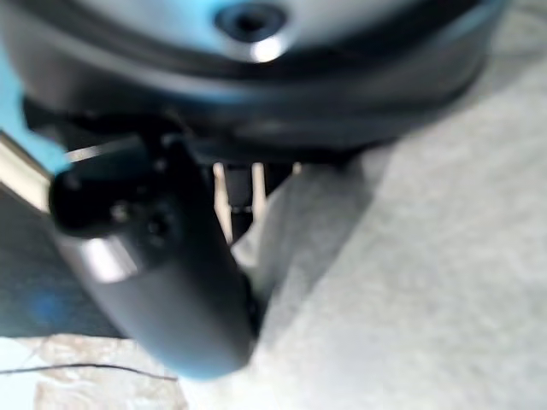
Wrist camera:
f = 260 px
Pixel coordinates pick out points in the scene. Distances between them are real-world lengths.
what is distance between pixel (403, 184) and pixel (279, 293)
approx. 1.9 inches
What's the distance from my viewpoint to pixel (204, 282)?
approx. 2.6 inches
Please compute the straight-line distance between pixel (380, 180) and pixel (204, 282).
approx. 2.1 inches
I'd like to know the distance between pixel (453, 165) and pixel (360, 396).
approx. 2.4 inches
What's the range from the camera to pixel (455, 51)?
approx. 2.0 inches
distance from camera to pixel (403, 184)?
approx. 2.6 inches
